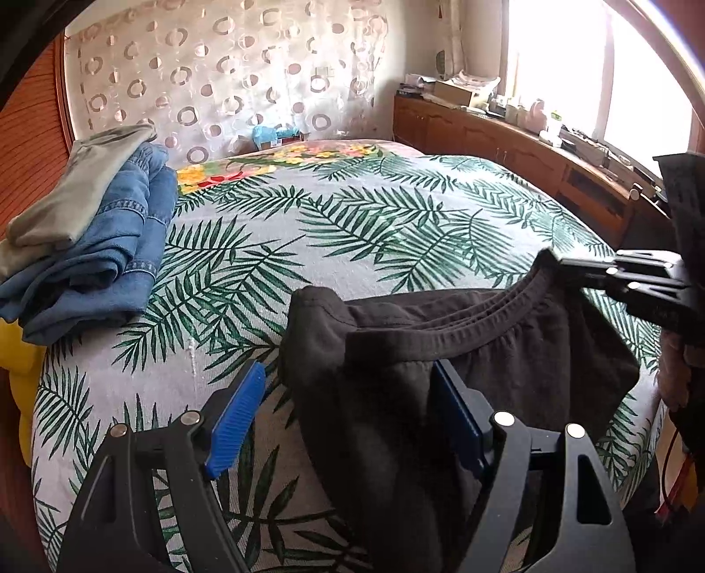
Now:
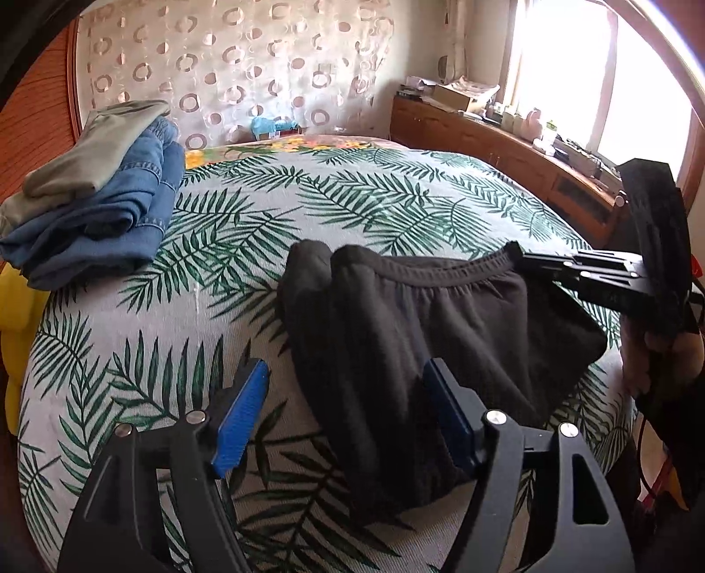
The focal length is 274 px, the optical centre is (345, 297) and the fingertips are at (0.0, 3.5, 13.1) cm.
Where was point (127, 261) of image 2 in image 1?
[117, 313]
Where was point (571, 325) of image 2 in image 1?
[605, 359]
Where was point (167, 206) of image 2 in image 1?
[156, 245]
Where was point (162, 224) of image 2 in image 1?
[152, 267]
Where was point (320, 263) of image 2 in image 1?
[327, 317]
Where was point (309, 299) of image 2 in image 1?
[317, 361]
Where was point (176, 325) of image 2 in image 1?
[173, 390]
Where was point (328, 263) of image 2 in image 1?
[337, 316]
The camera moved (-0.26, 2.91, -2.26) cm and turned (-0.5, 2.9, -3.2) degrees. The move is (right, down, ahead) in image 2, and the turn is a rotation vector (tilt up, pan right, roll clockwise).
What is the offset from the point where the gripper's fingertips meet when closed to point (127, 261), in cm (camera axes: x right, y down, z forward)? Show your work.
Match in image 1: (117, 313)
Lens distortion: too large to triangulate
Depth by eye ≈ 15.9 cm
Right of the camera ≈ -16.7 cm
Down from the camera ≈ -2.8 cm
Offset = (right, down, depth) - fingertips = (-16.7, -2.8, 15.9) - (0.0, 3.5, 13.1) = (-16.7, -6.3, 2.8) cm
Is that point where the fingertips would close? no
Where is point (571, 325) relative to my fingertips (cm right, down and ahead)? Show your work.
Match in image 1: (605, 359)
Lens distortion: too large to triangulate
Depth by eye ≈ 14.4 cm
Right of the camera ≈ 16.0 cm
Down from the camera ≈ 2.0 cm
Offset = (right, down, depth) - fingertips = (16.0, 2.0, 14.4) - (0.0, 3.5, 13.1) = (16.0, -1.5, 1.3) cm
Is that point where the fingertips would close? no
